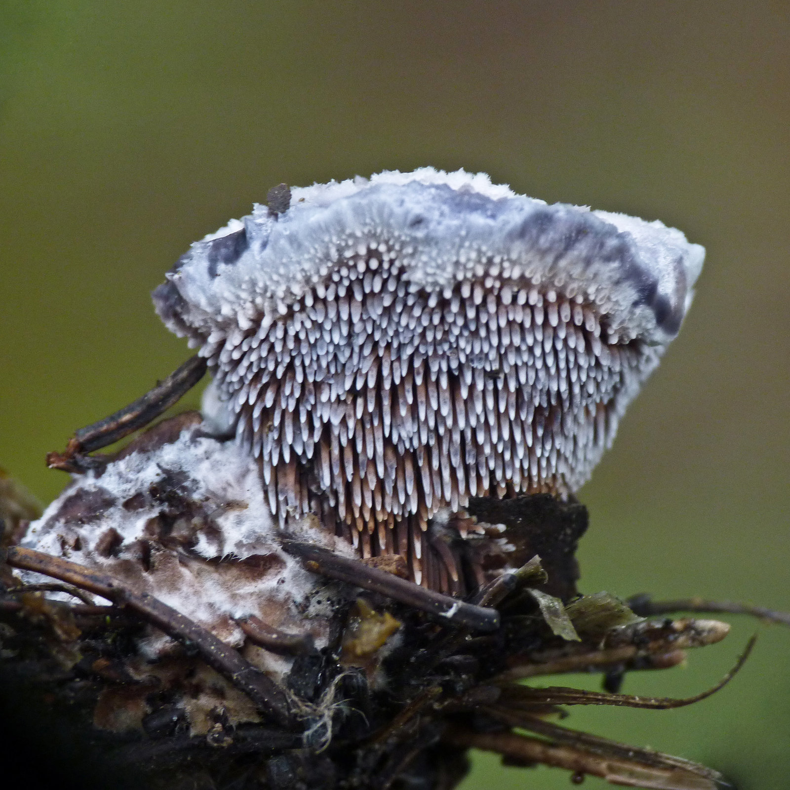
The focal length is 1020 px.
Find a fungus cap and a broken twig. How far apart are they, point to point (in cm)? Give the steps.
Fungus cap: at (426, 345), depth ~ 7.0 cm
Broken twig: at (168, 624), depth ~ 6.7 cm
Difference across the image ~ 2.5 cm
Depth difference = 7.0 - 6.7 = 0.3 cm
Straight-line distance = sqrt(difference across the image**2 + depth difference**2) = sqrt(2.5**2 + 0.3**2) = 2.5 cm
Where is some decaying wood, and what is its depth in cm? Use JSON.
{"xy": [394, 587], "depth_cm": 7.0}
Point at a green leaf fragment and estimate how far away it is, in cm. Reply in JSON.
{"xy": [599, 614], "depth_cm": 7.7}
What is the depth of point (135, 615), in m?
0.068
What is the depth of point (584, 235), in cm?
6.6
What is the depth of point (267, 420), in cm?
7.4
